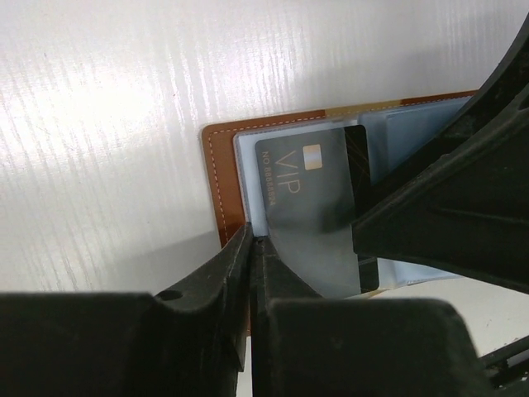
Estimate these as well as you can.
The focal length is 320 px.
1. For alignment with the black card seen at <310, 208>, what lateral step should the arm take, in inches? A rough figure will do. Return JSON. Positive means right.
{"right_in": 1}
